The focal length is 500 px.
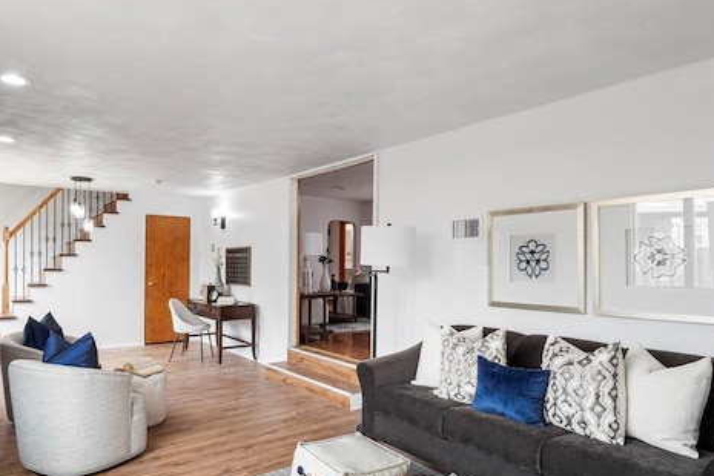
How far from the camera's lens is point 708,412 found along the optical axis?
102 inches

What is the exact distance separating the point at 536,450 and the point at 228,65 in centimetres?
264

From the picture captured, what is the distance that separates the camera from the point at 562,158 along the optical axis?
3551mm

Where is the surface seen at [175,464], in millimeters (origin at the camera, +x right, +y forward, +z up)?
(-1230, 3202, -1535)

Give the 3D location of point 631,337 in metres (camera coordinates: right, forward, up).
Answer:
(1.66, 3.14, -0.61)

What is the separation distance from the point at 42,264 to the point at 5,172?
6.48 ft

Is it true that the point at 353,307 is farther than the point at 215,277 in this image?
Yes

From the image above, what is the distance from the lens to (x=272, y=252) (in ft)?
21.8

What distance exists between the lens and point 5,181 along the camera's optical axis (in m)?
6.62

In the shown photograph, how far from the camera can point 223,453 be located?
3.42 m

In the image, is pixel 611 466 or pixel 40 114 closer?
pixel 611 466

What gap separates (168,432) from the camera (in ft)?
12.5

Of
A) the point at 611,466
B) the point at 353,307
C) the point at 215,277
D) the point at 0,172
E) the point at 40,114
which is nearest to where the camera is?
the point at 611,466

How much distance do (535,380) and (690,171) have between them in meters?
1.45

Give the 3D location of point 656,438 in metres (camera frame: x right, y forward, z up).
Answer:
(1.45, 2.50, -0.98)

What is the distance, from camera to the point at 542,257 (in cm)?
359

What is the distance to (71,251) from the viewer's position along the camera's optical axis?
24.0ft

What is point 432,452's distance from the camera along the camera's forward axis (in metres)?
3.17

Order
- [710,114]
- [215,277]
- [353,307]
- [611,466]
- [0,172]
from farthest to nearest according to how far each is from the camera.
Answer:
[353,307]
[215,277]
[0,172]
[710,114]
[611,466]

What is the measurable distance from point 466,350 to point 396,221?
168 cm

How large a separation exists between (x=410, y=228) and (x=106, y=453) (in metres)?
2.79

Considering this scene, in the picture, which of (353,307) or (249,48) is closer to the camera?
(249,48)

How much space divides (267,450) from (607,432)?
7.27 ft
